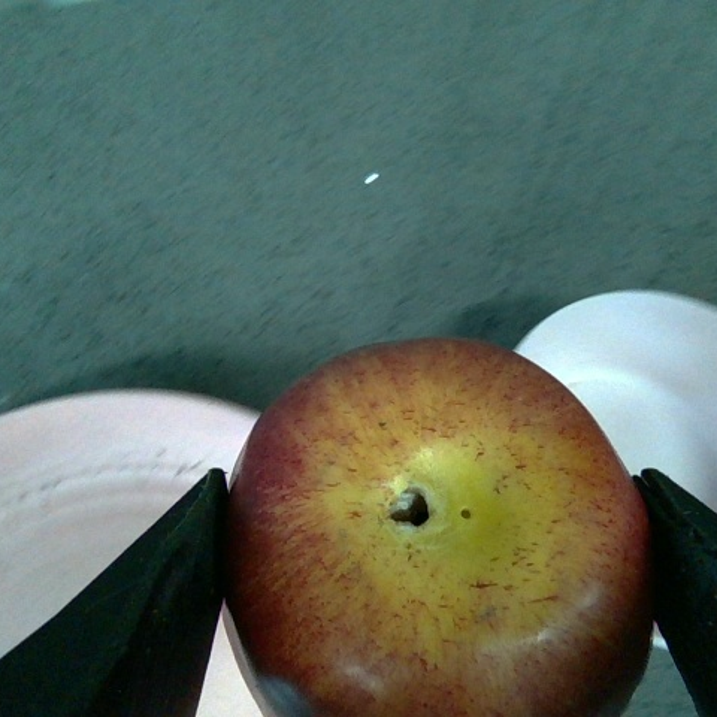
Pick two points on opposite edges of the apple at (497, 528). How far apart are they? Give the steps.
Physical span ≈ 6.3 cm
Edges: (227, 528), (647, 528)
Span in the image = 647 − 227 = 420 px
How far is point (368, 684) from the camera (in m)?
0.073
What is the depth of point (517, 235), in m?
0.285
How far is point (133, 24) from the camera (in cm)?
33.9
